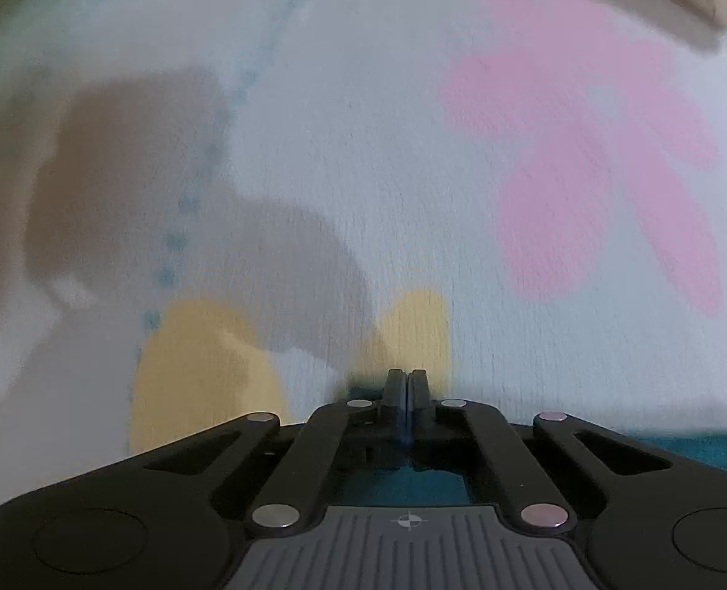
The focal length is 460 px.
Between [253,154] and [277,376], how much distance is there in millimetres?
109

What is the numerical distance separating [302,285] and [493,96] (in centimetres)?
16.3

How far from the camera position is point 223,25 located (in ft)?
0.820

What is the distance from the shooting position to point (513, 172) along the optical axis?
0.749 feet

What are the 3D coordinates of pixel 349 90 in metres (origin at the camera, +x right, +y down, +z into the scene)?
(-0.010, -0.113, 0.236)

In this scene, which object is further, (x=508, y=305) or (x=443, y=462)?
(x=508, y=305)

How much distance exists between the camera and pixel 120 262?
0.609ft

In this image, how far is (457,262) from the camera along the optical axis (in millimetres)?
206

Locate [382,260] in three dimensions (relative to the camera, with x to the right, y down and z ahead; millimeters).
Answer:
(8, -15, 200)

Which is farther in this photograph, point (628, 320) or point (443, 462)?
point (628, 320)

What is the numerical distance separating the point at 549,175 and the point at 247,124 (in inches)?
6.49

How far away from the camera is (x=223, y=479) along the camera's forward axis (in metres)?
0.071

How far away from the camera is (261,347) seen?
18.0 cm

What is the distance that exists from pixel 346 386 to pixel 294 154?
115 millimetres

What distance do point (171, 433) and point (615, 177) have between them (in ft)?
0.876

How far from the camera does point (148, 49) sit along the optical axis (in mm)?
238

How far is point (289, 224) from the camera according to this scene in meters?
0.202

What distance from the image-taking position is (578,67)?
27.2cm

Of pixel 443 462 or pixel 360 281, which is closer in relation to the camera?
pixel 443 462

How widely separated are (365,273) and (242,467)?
0.419 feet

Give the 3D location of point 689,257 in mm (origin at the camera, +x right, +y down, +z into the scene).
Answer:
(195, -22, 224)
